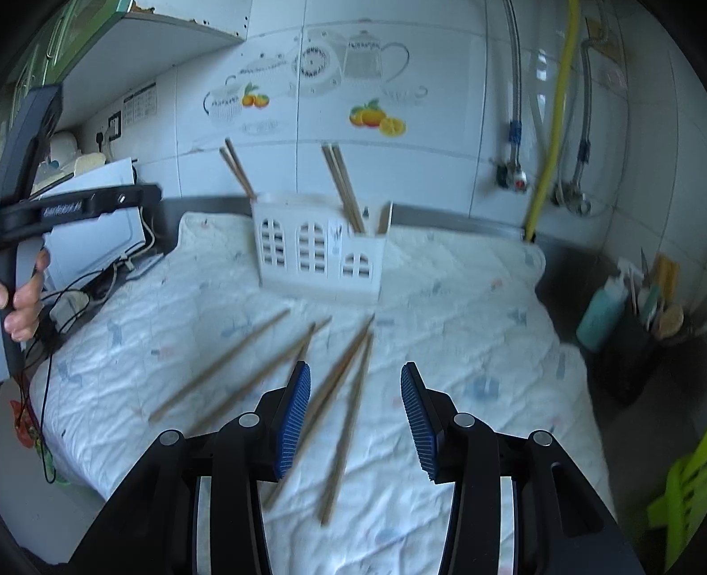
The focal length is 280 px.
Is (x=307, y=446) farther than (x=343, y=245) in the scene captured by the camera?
No

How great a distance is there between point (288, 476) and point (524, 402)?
10.03 inches

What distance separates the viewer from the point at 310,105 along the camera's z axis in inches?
16.44

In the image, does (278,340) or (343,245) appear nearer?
(278,340)

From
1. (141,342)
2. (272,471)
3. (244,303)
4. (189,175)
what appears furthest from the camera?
(189,175)

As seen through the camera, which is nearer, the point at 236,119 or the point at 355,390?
the point at 355,390

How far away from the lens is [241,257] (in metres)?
0.516

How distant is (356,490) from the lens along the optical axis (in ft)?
0.575

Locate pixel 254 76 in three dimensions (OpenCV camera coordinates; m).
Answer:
(-0.193, -0.420, 0.396)

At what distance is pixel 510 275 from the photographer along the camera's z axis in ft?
1.499

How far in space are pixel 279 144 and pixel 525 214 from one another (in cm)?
48.4

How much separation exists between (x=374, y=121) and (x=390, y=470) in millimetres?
495

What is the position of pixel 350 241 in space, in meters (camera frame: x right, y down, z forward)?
(-0.004, -0.059, 0.352)

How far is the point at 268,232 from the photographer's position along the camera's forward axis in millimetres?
370

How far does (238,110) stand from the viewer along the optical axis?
439mm

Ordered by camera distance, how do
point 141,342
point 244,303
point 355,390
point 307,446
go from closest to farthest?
point 307,446, point 355,390, point 141,342, point 244,303

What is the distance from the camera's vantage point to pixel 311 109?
0.422m

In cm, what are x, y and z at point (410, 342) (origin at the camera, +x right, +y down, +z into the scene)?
(7.1, 6.8, 33.2)

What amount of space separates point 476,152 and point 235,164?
1.262 ft

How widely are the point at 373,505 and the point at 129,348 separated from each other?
1.160 feet

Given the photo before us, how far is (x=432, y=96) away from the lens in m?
0.369

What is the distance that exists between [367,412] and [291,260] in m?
0.233

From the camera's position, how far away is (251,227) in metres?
0.526
